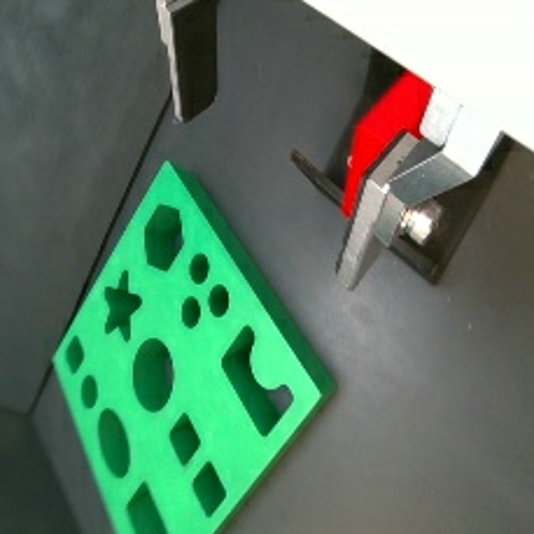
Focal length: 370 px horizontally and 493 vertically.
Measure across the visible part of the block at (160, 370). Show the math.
Real size ≈ 24.4 cm
Edges: (77, 427), (272, 294)
Size in pixels = √((272 − 77)² + (427 − 294)²) = 236 px
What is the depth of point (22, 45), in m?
0.395
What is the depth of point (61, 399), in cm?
48.4
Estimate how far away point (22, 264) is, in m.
0.455
